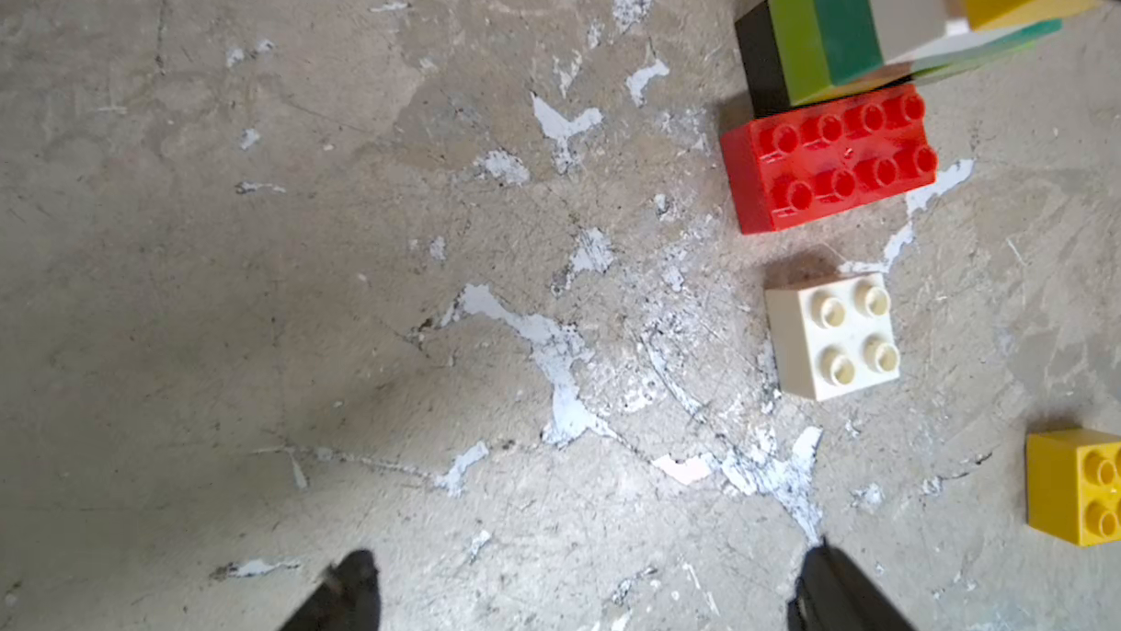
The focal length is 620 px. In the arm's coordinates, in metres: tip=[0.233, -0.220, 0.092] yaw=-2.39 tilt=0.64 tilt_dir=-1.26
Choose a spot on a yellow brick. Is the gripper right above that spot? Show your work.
Yellow brick: pixel (1084, 466)
Going straight down, the gripper lands at: (513, 458)
Offset right in the picture ≈ 0.197 m
Offset up in the picture ≈ -0.013 m
Picture right, in the arm's axes = (cos(yaw), sin(yaw)) = (cos(-2.39), sin(-2.39)) = (-0.731, -0.683)
Picture up, in the arm's axes = (-sin(yaw), cos(yaw)) = (0.683, -0.731)
Move = offset right * picture right + offset up * picture up = 0.197 * (-0.731, -0.683) + (-0.013) * (0.683, -0.731) = (-0.153, -0.125) m
Target = tip + move = (0.233, -0.220) + (-0.153, -0.125) = (0.080, -0.345) m
Length of the move = sqrt((-0.153)^2 + (-0.125)^2) = 0.198 m
Lined up (within 0.02 m)? 0.198 >= 0.02, so no
